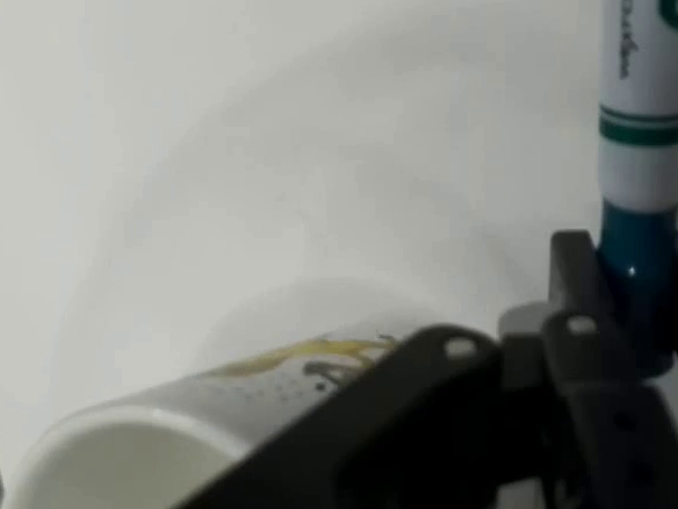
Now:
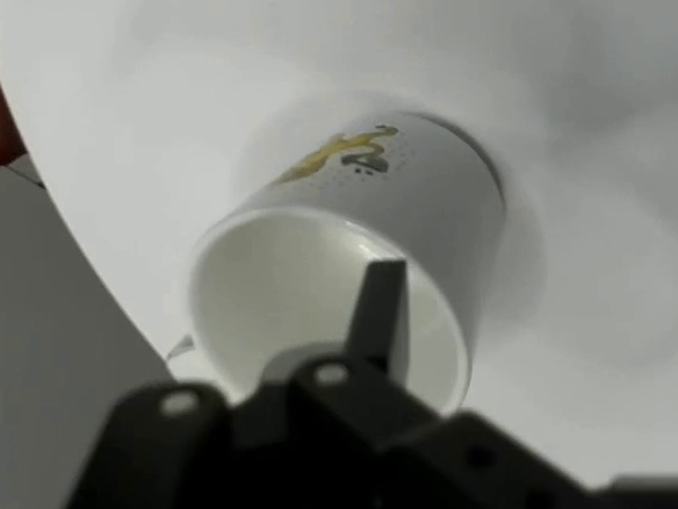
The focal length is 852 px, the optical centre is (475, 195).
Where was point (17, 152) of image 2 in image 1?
hidden
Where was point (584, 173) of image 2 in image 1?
hidden
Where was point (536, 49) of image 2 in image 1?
hidden
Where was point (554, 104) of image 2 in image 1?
hidden
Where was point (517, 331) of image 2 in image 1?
out of view
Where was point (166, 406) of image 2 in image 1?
on the gripper
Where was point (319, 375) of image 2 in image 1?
on the gripper
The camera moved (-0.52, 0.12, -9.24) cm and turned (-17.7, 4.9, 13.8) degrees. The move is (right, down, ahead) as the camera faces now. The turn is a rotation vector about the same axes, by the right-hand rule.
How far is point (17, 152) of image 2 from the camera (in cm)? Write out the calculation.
Same point in image 1: hidden, so can't triangulate
Depth ≈ 134.1 cm
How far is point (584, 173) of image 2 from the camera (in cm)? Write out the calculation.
Same point in image 1: hidden, so can't triangulate
Depth ≈ 30.2 cm
